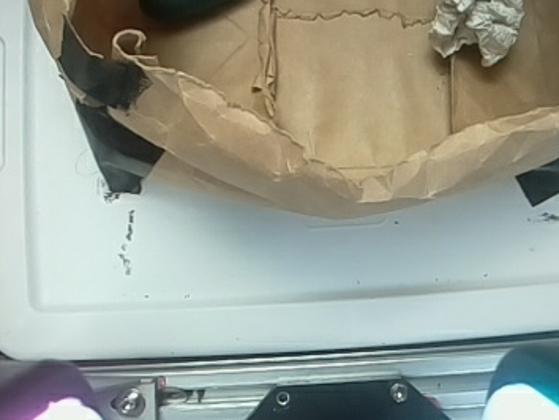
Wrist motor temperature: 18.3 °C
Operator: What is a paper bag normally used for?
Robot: Carrying or holding things.
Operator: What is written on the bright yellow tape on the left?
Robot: The tape on the left is black, not yellow, and no writing can be seen on it.
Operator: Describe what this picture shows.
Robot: An open brown paper bag, held with black tape on a white plastic surface, has a crumpled pale wad and part of a dark green object inside, with metal hardware and blurry gripper parts along the bottom edge.
Operator: Compute the norm of the vector from the point near x=349, y=275 to the point at x=21, y=30. Measure in centimetres.
Robot: roughly 24.1 centimeters
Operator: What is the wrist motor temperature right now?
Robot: 18.3 °C
